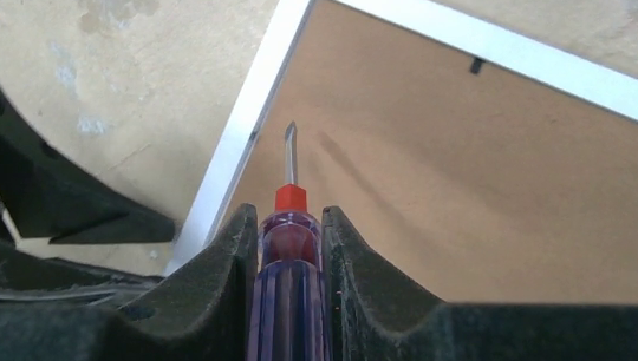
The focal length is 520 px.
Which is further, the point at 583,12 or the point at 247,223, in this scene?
the point at 583,12

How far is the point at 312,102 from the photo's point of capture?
0.259 meters

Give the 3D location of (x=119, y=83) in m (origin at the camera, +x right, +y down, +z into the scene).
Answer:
(-0.118, -0.058, 0.297)

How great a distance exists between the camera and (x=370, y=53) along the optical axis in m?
0.249

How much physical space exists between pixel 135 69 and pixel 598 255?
256mm

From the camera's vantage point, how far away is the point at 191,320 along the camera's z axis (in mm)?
70

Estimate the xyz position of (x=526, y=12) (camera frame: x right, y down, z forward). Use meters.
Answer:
(0.094, -0.077, 0.234)

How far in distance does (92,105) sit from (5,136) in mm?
117

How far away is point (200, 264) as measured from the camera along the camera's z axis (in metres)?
0.098

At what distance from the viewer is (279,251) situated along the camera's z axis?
139 mm

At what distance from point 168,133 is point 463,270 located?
6.87 inches

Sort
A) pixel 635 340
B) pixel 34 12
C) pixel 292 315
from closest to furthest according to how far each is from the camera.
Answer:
pixel 635 340 < pixel 292 315 < pixel 34 12

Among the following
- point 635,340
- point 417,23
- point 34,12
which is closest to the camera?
point 635,340

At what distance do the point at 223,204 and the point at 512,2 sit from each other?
175 millimetres

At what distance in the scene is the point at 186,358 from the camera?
56 mm

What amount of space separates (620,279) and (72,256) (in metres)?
0.286

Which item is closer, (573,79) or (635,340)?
(635,340)

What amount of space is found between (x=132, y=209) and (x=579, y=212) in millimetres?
204

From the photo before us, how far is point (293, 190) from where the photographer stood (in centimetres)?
16.7

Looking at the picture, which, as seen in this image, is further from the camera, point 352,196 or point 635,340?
point 352,196

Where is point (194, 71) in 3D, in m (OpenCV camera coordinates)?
(-0.070, -0.061, 0.283)

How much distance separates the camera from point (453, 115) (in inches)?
9.39

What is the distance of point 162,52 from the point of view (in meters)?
0.288
